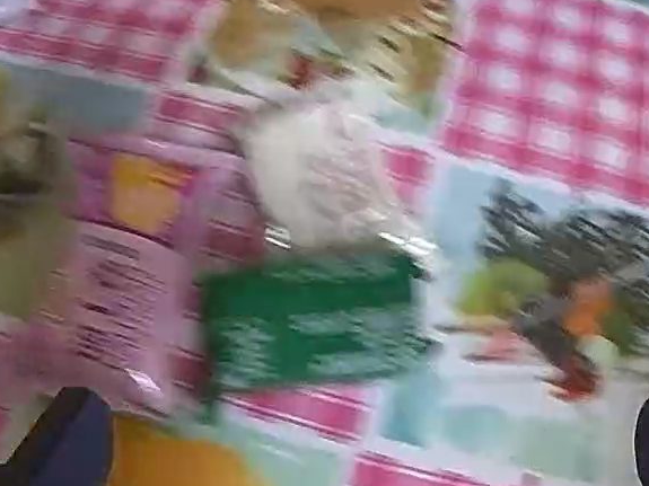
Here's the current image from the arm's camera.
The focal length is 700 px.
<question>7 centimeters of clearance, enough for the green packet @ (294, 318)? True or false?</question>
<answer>true</answer>
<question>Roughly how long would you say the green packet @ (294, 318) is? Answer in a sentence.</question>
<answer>Based on the photo, the length of the green packet @ (294, 318) is estimated at 7.2 centimeters.</answer>
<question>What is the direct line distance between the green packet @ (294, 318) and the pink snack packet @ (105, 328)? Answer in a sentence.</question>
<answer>distance from the green packet @ (294, 318) to the pink snack packet @ (105, 328) is roughly 6.1 centimeters</answer>
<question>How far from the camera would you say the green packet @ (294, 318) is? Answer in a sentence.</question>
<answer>Relative to the camera, the green packet @ (294, 318) sits at a depth of 22.2 centimeters.</answer>
